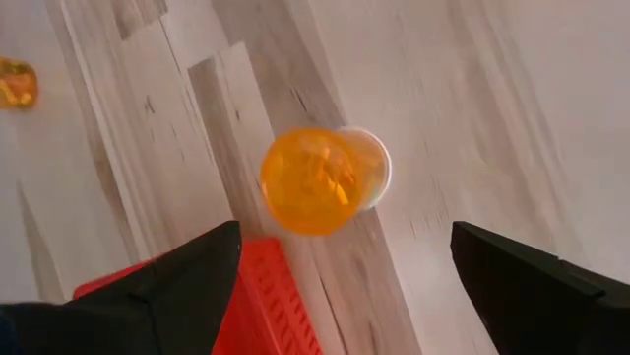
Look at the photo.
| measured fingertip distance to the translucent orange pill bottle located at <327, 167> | 2.4cm |
